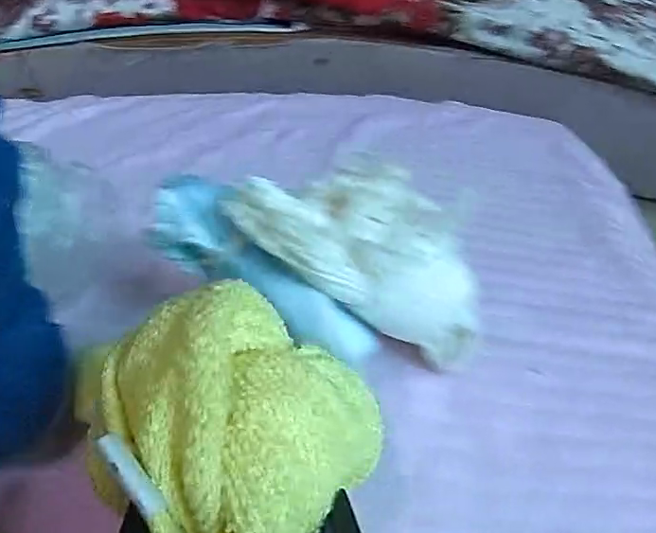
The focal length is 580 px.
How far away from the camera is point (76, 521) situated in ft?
0.464

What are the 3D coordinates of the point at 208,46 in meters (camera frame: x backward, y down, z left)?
(-0.428, -0.175, 0.087)

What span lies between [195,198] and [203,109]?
0.233 metres

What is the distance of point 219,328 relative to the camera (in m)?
0.105

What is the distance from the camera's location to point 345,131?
1.130ft

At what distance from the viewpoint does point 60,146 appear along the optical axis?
332mm

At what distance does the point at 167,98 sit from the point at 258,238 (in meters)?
0.279

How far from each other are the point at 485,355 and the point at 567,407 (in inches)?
1.40

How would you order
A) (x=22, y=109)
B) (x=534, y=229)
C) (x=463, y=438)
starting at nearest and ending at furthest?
1. (x=463, y=438)
2. (x=534, y=229)
3. (x=22, y=109)

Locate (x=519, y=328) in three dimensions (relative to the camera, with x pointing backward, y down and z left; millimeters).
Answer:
(-215, 21, -74)

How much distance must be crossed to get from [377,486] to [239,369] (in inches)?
3.04

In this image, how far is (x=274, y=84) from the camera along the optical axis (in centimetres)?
43.8

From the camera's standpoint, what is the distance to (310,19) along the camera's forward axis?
42.6cm

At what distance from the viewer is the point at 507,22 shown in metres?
0.402

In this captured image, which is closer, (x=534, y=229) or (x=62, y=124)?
(x=534, y=229)

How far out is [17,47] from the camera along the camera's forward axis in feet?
1.413

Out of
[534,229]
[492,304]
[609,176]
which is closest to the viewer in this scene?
[492,304]

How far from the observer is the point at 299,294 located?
0.155 meters

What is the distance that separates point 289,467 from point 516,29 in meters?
0.406

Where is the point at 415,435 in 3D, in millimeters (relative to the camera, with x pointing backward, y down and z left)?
(-173, 51, -28)

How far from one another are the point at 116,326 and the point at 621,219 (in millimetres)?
257

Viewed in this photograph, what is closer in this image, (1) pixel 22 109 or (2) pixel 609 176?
(2) pixel 609 176

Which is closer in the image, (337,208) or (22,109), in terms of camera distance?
(337,208)
